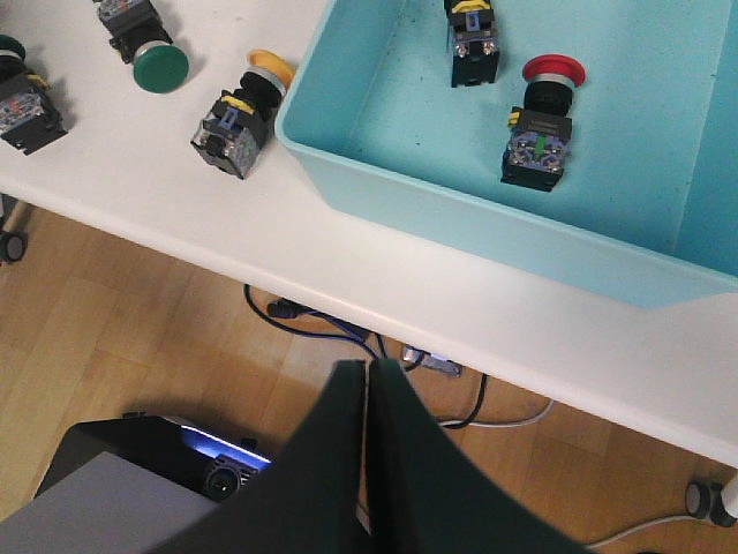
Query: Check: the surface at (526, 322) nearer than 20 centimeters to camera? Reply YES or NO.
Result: NO.
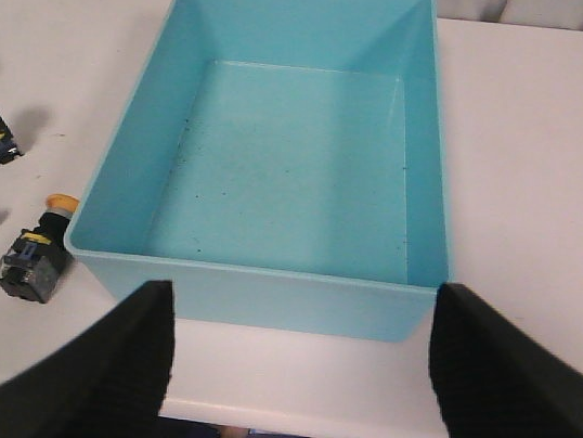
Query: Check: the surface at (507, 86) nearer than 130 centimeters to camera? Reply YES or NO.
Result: YES.
